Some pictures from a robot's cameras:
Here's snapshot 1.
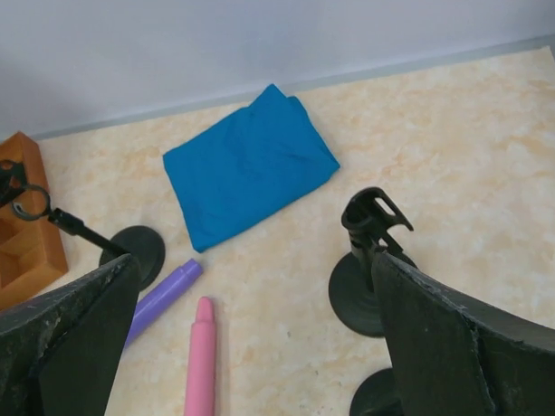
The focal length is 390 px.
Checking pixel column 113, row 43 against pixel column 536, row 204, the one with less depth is pixel column 536, row 204.
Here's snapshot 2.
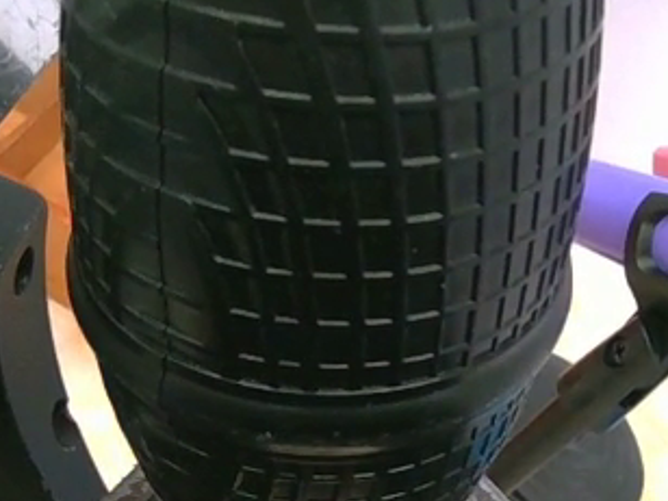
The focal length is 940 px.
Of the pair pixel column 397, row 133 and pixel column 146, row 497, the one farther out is pixel column 146, row 497.
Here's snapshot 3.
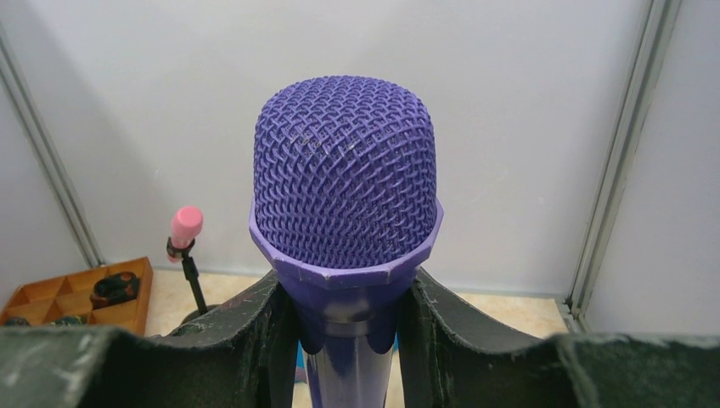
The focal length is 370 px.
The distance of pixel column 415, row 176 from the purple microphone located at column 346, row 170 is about 0.6 in.
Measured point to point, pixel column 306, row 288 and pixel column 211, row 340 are 1.1 in apart.
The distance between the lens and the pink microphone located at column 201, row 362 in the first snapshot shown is 18.7 in.
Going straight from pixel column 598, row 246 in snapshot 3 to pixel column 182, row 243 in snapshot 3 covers 30.3 in.
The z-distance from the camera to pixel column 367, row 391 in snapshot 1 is 16.8 in.
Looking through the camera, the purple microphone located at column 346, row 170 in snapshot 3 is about 2.9 in away.
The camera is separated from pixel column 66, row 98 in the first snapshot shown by 29.8 in.
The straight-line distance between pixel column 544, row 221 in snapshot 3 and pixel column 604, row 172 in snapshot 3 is 5.4 in.
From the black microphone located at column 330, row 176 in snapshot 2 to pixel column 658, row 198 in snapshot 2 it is 10.0 in.
